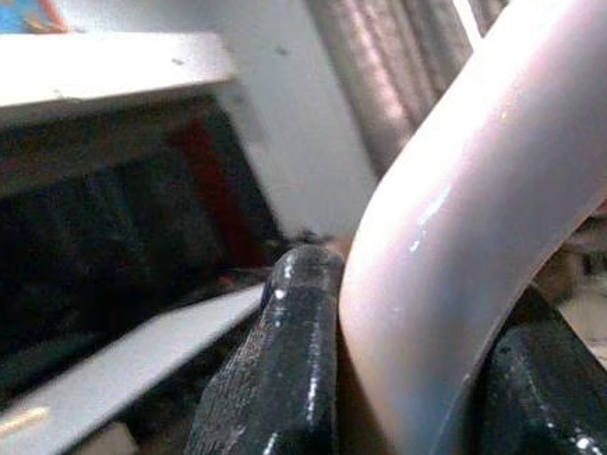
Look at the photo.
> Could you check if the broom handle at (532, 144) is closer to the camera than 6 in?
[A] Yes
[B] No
[A]
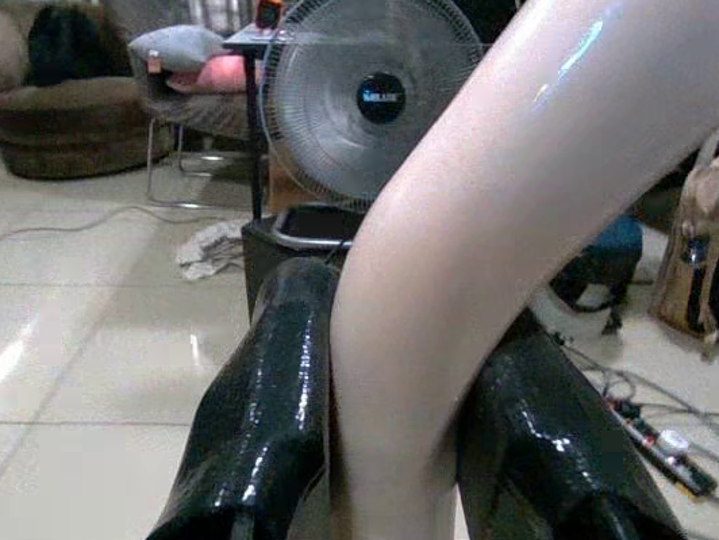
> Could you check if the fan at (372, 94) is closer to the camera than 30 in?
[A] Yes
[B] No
[B]
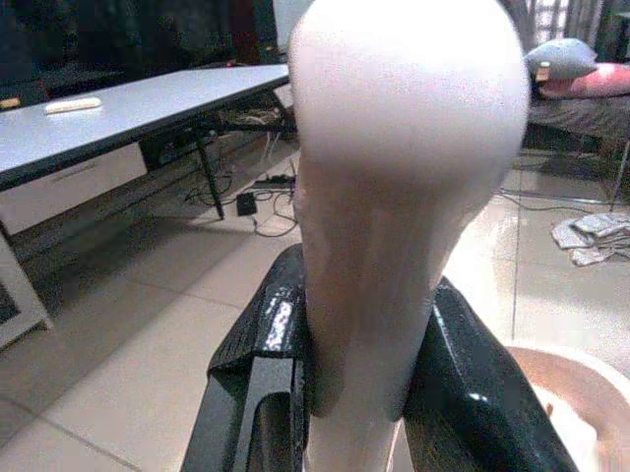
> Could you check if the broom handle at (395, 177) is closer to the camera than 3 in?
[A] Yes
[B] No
[A]
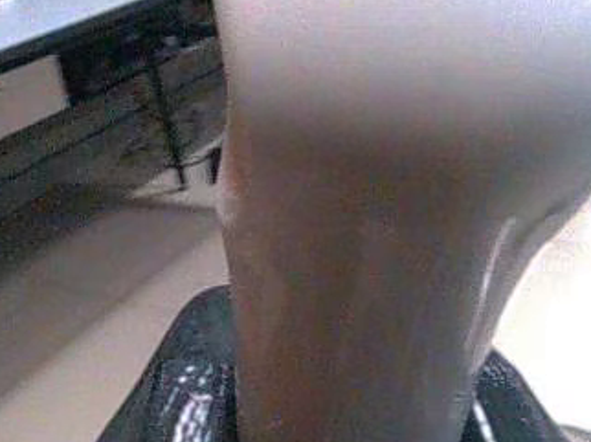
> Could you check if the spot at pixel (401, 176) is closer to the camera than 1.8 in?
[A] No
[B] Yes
[A]
